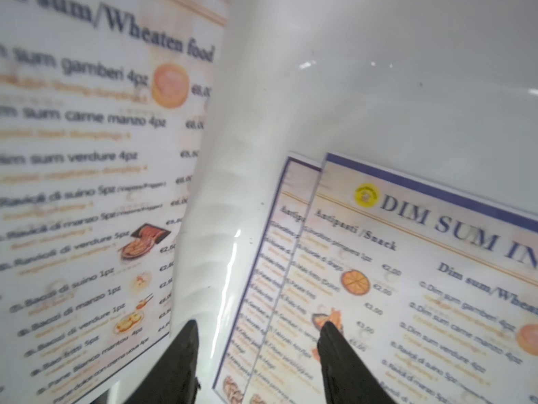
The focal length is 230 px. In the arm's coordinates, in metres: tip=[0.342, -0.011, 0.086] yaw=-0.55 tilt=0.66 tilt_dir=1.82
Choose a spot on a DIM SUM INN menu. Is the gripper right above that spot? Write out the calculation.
DIM SUM INN menu: pixel (75, 322)
Spot straight below the gripper: (314, 282)
Error right in the image ~ -0.121 m
Error up in the image ~ -0.019 m
Image right, in the arm's axes = (cos(yaw), sin(yaw)) = (cos(-0.55), sin(-0.55)) = (0.853, -0.523)
Image up, in the arm's axes = (-sin(yaw), cos(yaw)) = (0.523, 0.853)
Move = error right * image right + error up * image up = -0.121 * (0.853, -0.523) + (-0.019) * (0.523, 0.853) = (-0.113, 0.047) m
New position = tip + move = (0.342, -0.011) + (-0.113, 0.047) = (0.229, 0.036) m
Distance to move = sqrt((-0.113)**2 + 0.047**2) = 0.122 m
Lined up (within 0.02 m)? 0.122 >= 0.02, so no
